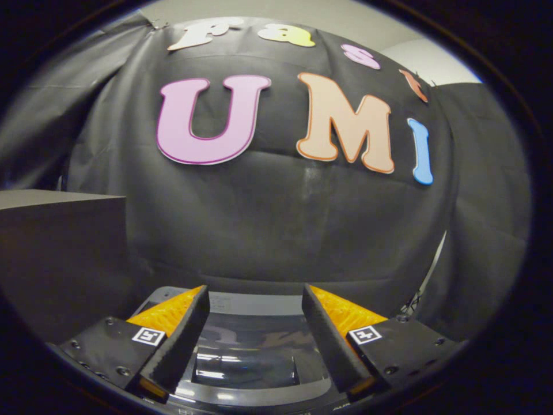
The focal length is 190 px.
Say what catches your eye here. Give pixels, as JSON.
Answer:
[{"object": "dark box", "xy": [55, 242]}]

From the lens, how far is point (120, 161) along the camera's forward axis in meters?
0.368

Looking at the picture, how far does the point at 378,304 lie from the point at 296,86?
2.761 ft

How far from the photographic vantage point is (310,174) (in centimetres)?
43.9

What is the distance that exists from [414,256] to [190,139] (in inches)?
32.18

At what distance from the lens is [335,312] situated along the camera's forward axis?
9.6 centimetres

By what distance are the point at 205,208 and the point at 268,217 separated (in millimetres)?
151

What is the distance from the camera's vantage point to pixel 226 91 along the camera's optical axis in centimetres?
38.6

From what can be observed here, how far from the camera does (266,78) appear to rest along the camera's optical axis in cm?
38.7

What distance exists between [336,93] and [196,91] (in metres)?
0.370

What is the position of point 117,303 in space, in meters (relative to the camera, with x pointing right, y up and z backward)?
(-0.243, -0.169, -0.173)

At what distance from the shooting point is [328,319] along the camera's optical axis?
0.288ft

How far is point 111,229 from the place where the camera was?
189 millimetres

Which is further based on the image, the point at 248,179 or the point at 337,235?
the point at 337,235

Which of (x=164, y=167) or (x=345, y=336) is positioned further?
(x=164, y=167)

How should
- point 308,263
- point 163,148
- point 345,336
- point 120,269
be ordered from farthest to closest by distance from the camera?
point 308,263, point 163,148, point 120,269, point 345,336

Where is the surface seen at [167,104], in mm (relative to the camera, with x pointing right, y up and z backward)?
(-280, 324, -366)

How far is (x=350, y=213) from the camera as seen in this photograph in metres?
0.469
